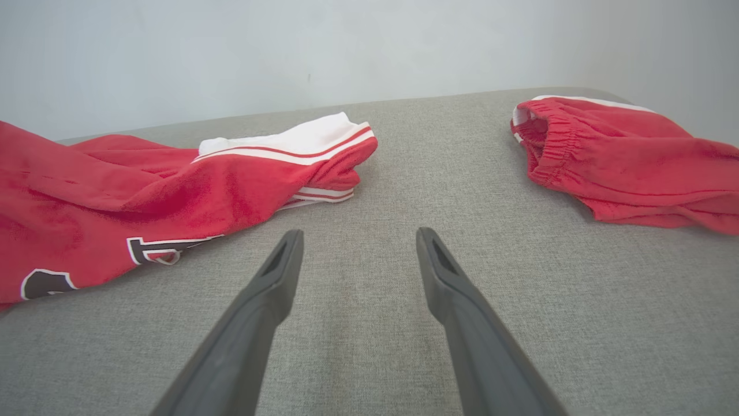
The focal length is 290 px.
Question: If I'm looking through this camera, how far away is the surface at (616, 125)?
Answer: 0.237 m.

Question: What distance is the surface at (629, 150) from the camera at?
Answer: 0.180 m.

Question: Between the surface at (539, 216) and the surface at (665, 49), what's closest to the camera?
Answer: The surface at (539, 216).

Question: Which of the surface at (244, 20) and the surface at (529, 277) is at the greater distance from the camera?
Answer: The surface at (244, 20).

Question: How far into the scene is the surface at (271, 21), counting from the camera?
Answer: 0.463 m.

